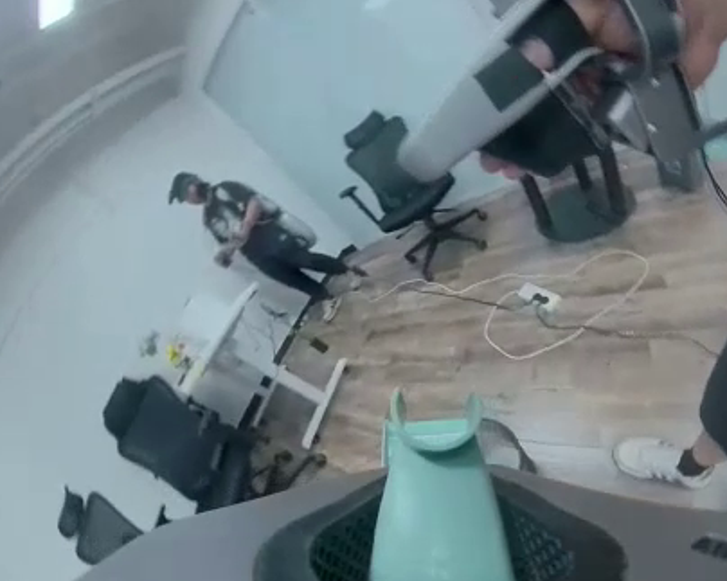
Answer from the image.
**How much extra depth does the spot at (270,193) have over the spot at (558,466) in m? Tell me briefly.**
It's 2.19m deeper.

**How much extra depth does the spot at (314,357) have over the spot at (411,103) in m? Tell me briefly.**
It's 0.40m deeper.

**How much extra depth does the spot at (251,171) have over the spot at (411,259) in m? Tell me briefly.**
It's 0.63m deeper.

**If I'm looking through this camera, how far away is the spot at (380,279) in m? Tell me briefly.**
2.22m from the camera.

